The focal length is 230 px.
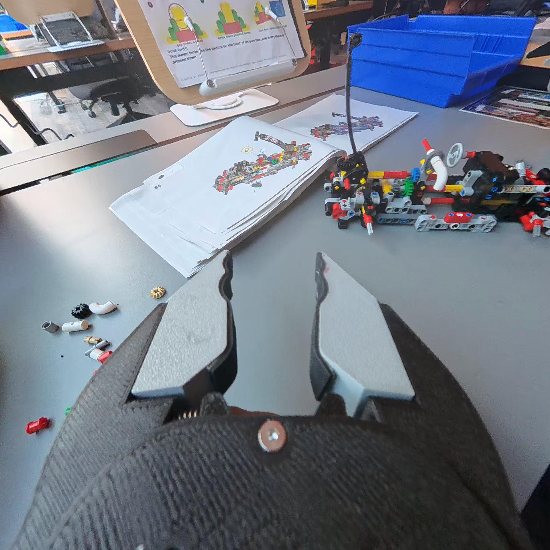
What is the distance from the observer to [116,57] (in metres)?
1.210

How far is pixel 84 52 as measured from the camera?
1.071 m

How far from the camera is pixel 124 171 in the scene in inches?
14.66

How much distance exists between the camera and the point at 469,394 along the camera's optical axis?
6.00 inches

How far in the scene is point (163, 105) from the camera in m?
2.470

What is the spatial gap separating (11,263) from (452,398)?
393 mm

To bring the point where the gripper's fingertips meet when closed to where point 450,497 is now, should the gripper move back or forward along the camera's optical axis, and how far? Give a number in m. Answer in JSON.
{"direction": "back", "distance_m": 0.110}

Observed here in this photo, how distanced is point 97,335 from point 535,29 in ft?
3.020

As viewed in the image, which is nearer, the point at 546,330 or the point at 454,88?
the point at 546,330

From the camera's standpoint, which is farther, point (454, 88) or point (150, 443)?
point (454, 88)

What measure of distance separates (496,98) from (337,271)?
2.149 ft

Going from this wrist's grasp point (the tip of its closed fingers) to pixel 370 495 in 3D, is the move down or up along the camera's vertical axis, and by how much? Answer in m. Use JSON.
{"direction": "down", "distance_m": 0.055}

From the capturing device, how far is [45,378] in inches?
6.88

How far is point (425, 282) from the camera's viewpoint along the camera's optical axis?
208mm

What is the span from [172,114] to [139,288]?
0.505 meters

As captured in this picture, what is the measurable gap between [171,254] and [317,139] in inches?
10.65

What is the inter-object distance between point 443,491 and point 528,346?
0.200 m

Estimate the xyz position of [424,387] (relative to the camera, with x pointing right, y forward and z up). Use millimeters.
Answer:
(41, 63, -31)

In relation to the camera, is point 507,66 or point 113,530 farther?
point 507,66

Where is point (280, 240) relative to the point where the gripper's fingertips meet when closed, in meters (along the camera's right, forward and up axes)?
(0.006, 0.102, 0.023)

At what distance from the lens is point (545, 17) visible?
59.6cm

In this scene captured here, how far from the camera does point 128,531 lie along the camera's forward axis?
0.038 meters

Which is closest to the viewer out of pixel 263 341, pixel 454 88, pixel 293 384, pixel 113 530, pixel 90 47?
pixel 113 530

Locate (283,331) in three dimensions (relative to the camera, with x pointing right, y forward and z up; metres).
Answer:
(0.007, 0.188, -0.046)

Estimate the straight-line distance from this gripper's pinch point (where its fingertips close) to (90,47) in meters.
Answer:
1.630

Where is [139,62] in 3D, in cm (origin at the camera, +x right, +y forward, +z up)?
(-75.2, 127.7, 117.4)

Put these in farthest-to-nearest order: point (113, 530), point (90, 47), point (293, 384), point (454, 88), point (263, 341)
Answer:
point (90, 47) → point (454, 88) → point (263, 341) → point (293, 384) → point (113, 530)
